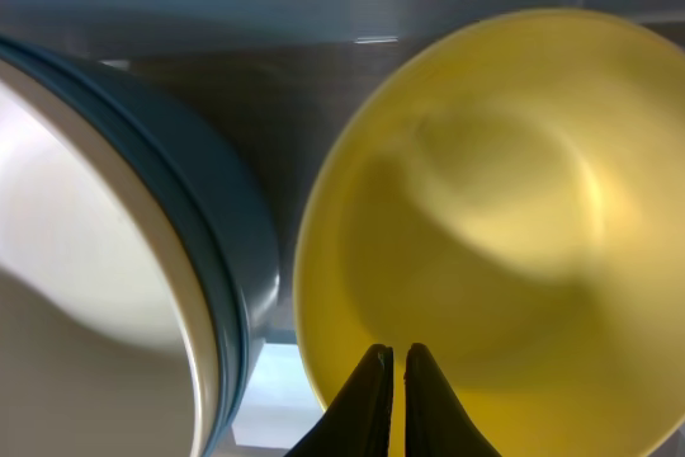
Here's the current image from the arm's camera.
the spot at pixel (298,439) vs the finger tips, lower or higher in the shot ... lower
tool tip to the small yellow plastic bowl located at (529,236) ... 8.3 cm
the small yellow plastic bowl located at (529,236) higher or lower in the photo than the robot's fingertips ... higher
